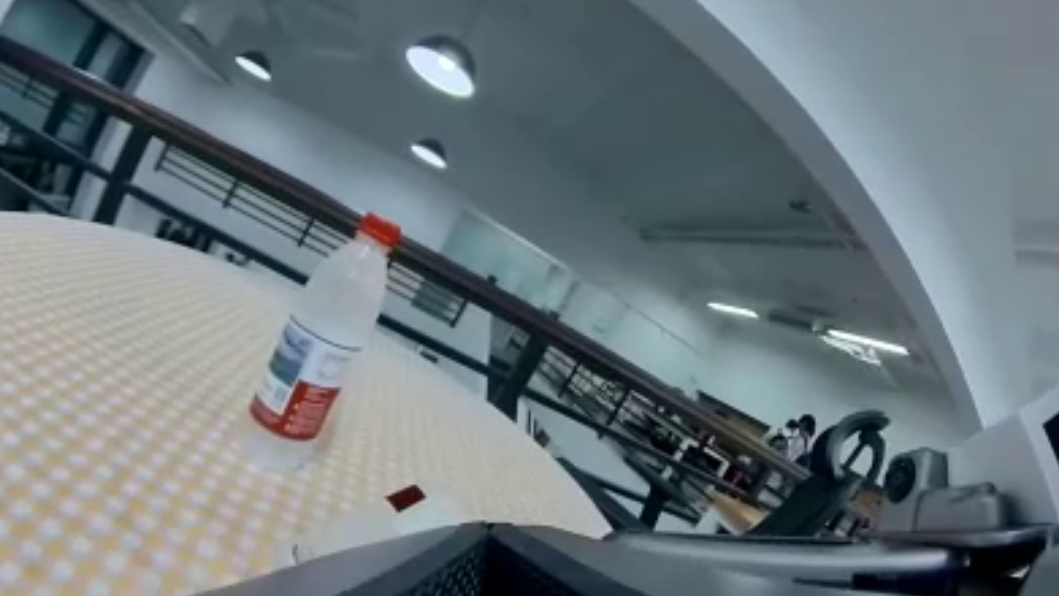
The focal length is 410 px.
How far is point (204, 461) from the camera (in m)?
0.268
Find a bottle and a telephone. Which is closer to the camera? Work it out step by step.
Bottle: pixel (315, 350), depth ≈ 29.2 cm
Telephone: pixel (342, 537), depth ≈ 17.8 cm
Comparison: 17.8 < 29.2
Closer: telephone
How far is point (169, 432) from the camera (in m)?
0.271
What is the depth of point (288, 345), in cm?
29.3
